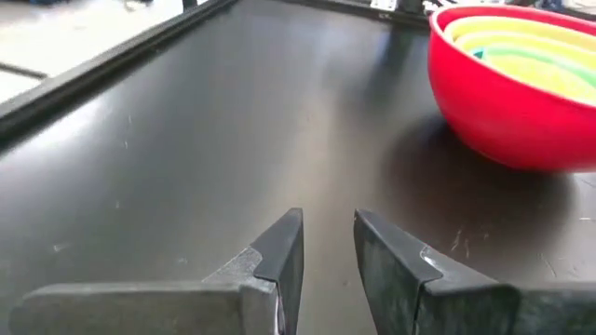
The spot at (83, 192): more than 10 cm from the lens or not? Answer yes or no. Yes.
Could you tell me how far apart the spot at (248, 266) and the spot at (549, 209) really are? Around 32.0 cm.
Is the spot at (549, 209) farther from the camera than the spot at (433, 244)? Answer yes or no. Yes.
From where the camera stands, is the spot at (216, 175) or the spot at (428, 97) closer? I'd say the spot at (216, 175).
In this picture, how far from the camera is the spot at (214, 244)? I'd say 20.5 cm.
